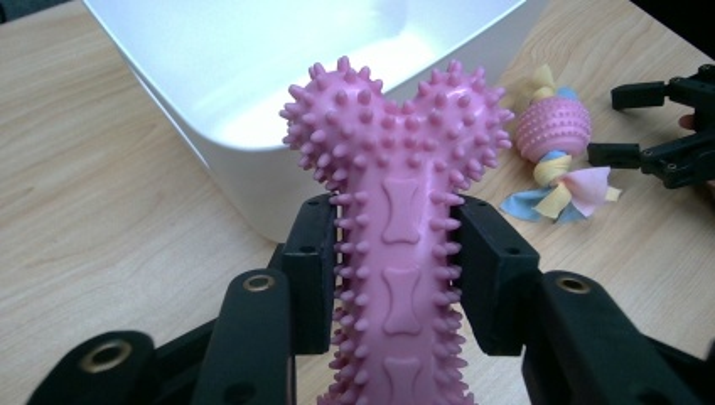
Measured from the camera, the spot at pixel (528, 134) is 299 millimetres away.
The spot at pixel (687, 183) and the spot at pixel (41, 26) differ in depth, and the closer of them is the spot at pixel (687, 183).
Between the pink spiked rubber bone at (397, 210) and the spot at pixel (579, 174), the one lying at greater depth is the spot at pixel (579, 174).
